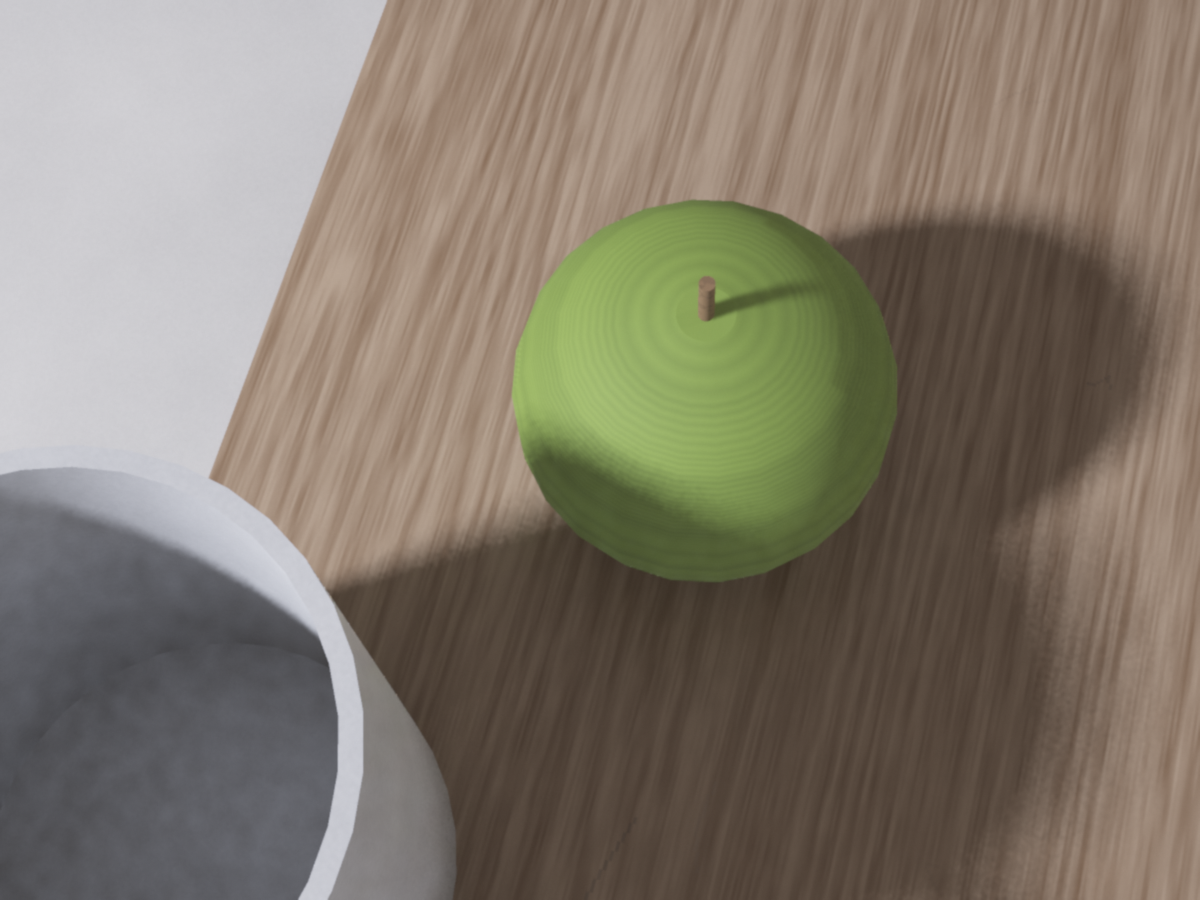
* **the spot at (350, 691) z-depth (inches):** 8
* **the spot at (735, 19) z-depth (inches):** 14
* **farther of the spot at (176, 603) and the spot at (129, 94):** spot at (129, 94)
